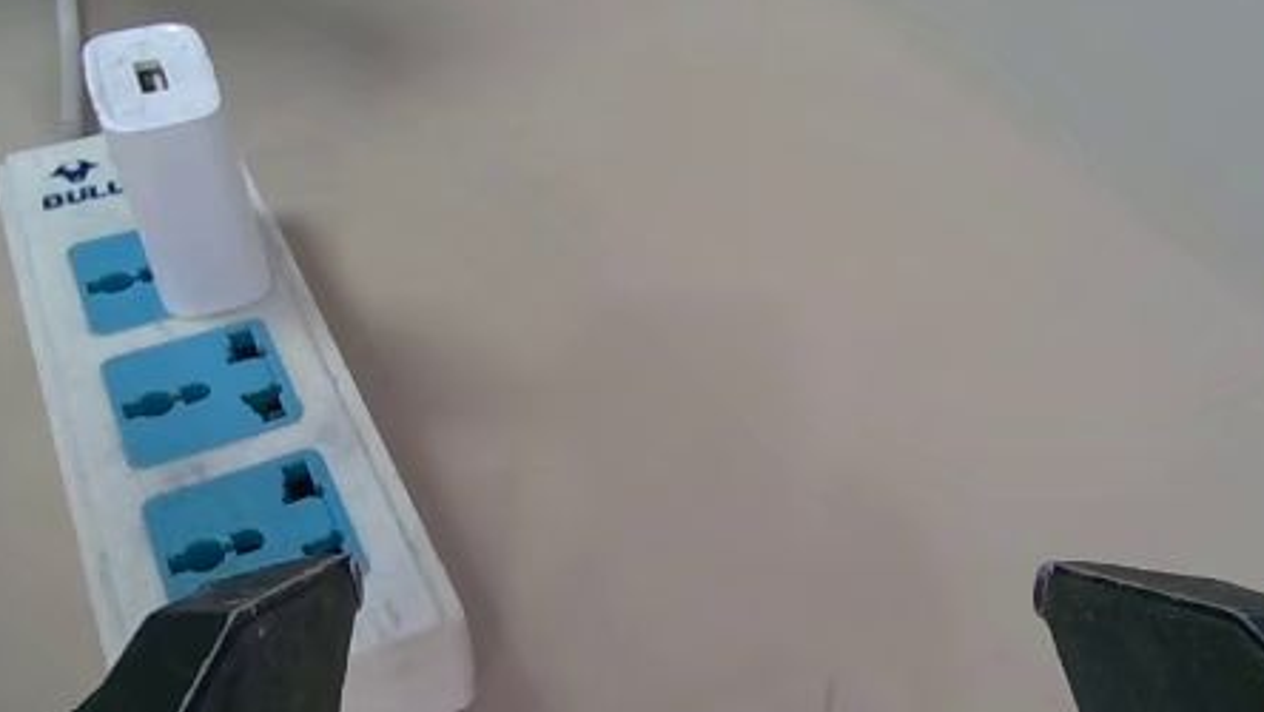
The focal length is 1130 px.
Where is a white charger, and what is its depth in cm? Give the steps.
Position in the image: (152, 84)
Edges: (136, 31), (219, 312)
Size in the image = √((219 - 136)² + (312 - 31)²) = 293 px
Real size ≈ 6.2 cm
Depth = focal length · real size / size in the image = 1130 · 6.2 / 293 = 23.9 cm
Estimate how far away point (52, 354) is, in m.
0.24
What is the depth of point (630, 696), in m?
0.23
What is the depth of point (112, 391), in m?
0.23
